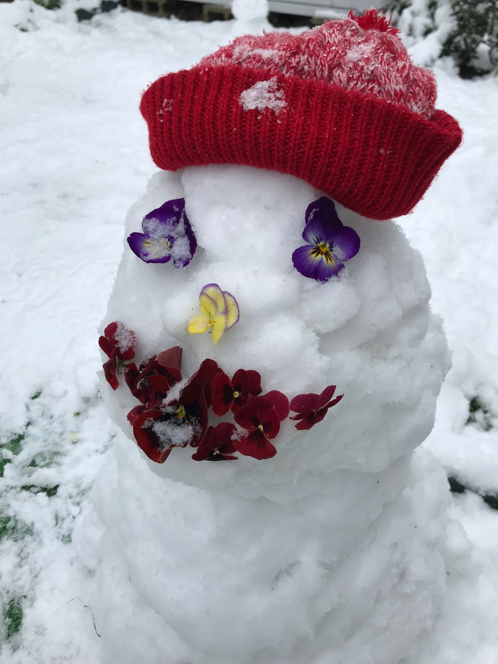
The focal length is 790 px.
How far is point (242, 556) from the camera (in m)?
0.677
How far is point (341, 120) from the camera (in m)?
0.546
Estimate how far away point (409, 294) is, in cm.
61.7
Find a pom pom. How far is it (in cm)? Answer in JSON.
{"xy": [374, 21], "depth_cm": 60.1}
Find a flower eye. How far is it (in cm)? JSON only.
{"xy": [165, 235], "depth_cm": 57.8}
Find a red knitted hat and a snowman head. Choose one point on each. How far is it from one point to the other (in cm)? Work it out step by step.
Red knitted hat: at (310, 113), depth: about 54.5 cm
Snowman head: at (299, 259), depth: about 55.6 cm
Difference across the image: about 10.0 cm
Depth difference = 55.6 - 54.5 = 1.1 cm
Distance = sqrt(difference across the image^2 + depth difference^2) = sqrt(10.0^2 + 1.1^2) = 10.1 cm
